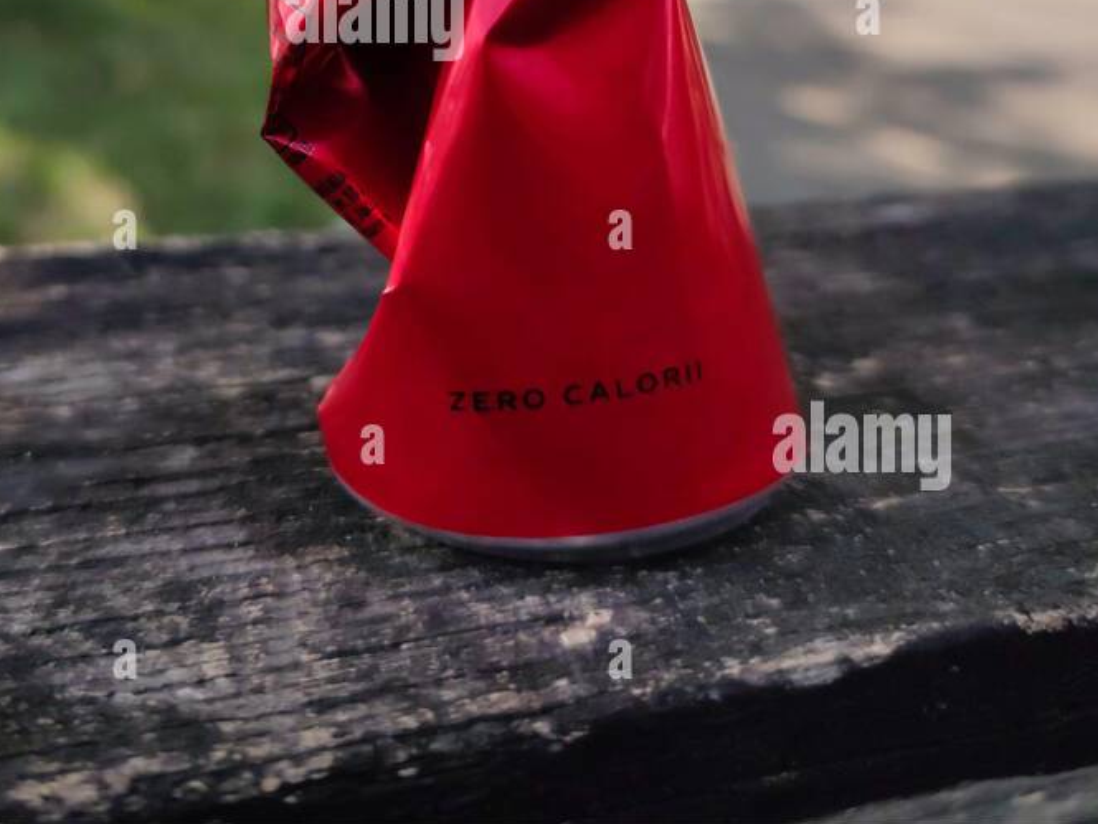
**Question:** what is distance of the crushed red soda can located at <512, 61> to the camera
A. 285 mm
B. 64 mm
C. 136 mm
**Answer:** A

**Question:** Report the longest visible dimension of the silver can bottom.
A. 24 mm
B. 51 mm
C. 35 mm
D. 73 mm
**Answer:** B

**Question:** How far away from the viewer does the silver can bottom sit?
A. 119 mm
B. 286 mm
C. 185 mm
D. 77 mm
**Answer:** B

